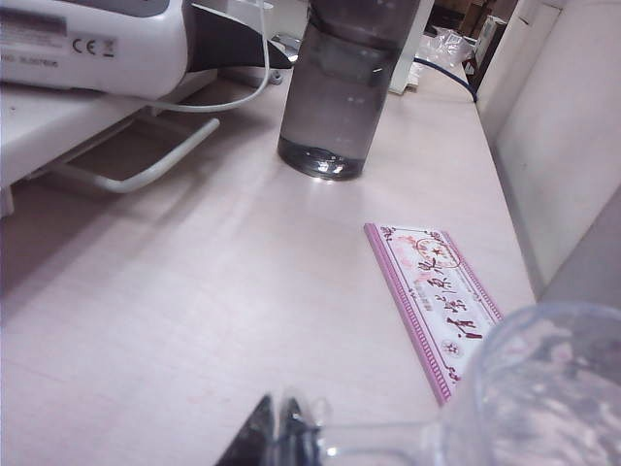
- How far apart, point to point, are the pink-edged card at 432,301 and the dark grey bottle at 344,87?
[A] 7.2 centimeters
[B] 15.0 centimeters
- B
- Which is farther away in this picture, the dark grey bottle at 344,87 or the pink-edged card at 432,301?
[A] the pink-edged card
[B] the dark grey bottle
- B
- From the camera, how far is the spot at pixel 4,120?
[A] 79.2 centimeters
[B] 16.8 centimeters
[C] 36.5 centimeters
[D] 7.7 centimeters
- B
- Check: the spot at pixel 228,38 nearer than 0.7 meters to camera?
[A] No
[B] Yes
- B
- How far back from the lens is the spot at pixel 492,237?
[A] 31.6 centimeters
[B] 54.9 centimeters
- A
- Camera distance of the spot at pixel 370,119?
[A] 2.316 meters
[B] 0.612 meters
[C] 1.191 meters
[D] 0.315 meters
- D
